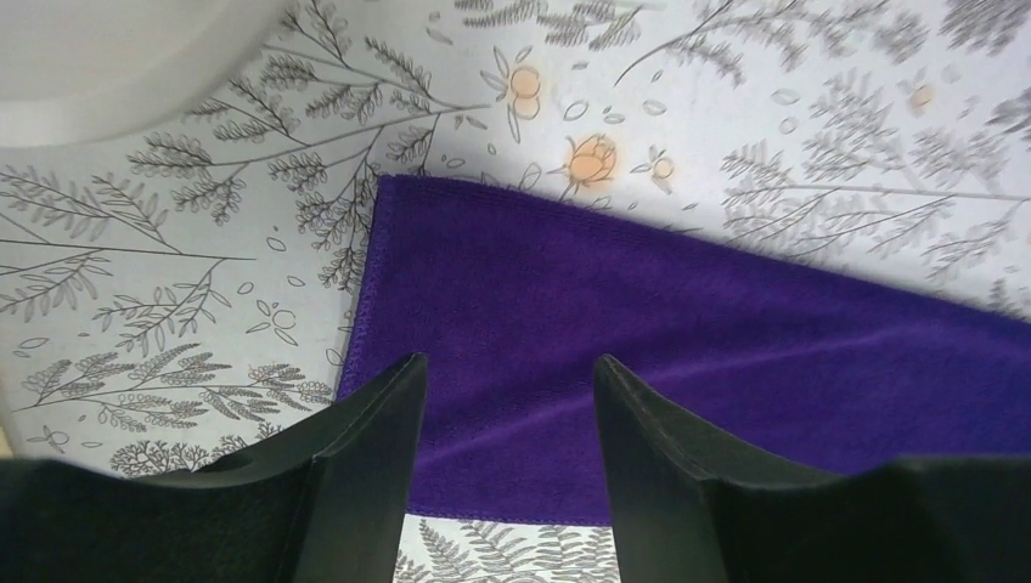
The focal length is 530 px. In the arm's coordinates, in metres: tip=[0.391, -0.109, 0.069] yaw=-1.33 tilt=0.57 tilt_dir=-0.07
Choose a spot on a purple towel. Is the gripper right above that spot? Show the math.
Purple towel: at (850, 371)
Where the gripper would land: (480, 294)
Gap right in the picture ≈ 0.178 m
Gap up in the picture ≈ -0.049 m
Picture right, in the arm's axes = (cos(yaw), sin(yaw)) = (cos(-1.33), sin(-1.33)) = (0.238, -0.971)
Picture up, in the arm's axes = (-sin(yaw), cos(yaw)) = (0.971, 0.238)
Move = gap right * picture right + gap up * picture up = 0.178 * (0.238, -0.971) + (-0.049) * (0.971, 0.238) = (-0.005, -0.184) m
Target = tip + move = (0.391, -0.109) + (-0.005, -0.184) = (0.386, -0.293) m
Length of the move = sqrt((-0.005)^2 + (-0.184)^2) = 0.184 m
Lined up (within 0.02 m)? 0.184 >= 0.02, so no
